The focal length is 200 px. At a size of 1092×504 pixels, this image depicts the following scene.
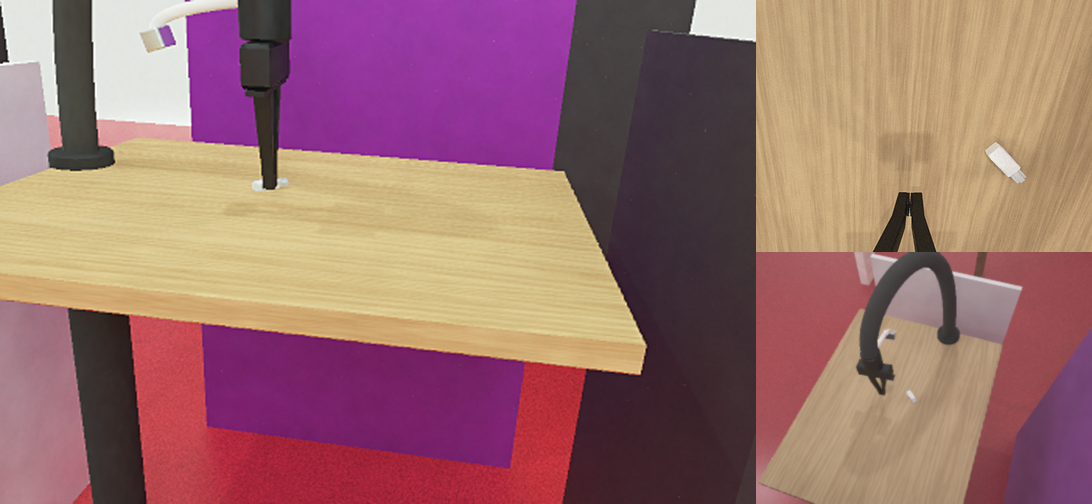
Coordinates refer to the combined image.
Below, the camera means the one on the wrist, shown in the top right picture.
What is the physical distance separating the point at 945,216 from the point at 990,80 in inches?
6.18

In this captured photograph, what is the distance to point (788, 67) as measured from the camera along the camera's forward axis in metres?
0.17

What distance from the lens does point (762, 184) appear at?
20.3 centimetres

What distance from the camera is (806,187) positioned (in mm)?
207

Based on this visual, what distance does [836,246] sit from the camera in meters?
0.23

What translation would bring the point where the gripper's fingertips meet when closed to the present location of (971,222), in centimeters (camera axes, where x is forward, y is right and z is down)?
(5.1, 6.8, 4.7)

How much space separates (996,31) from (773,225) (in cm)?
30.3

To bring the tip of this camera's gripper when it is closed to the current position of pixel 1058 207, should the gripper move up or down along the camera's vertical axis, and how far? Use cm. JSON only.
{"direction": "down", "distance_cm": 2.8}

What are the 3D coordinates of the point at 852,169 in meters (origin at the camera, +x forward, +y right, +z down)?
(0.202, -0.073, 0.044)

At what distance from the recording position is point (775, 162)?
0.643 ft

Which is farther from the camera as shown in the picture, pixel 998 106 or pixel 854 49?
pixel 998 106

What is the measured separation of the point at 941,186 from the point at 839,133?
0.388 feet

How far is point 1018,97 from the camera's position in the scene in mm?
186

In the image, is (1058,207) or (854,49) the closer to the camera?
(854,49)

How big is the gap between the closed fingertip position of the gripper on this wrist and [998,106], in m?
0.12

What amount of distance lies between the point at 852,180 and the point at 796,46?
0.13 metres

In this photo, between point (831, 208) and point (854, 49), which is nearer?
point (854, 49)

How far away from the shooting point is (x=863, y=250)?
0.24 m

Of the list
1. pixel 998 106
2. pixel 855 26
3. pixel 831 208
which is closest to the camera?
pixel 855 26

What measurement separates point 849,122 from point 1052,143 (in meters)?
0.20

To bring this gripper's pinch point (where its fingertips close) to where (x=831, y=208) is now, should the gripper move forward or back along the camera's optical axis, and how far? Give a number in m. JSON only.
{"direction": "forward", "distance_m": 0.035}

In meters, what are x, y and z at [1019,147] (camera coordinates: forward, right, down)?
(0.203, 0.098, 0.022)

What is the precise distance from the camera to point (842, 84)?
0.17m

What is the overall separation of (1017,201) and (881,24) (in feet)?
0.75

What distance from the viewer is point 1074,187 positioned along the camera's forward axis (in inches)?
8.75

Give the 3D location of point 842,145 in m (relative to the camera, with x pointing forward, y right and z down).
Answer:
(0.193, -0.080, 0.019)

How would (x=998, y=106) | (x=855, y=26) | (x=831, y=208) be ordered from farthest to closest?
(x=831, y=208)
(x=998, y=106)
(x=855, y=26)
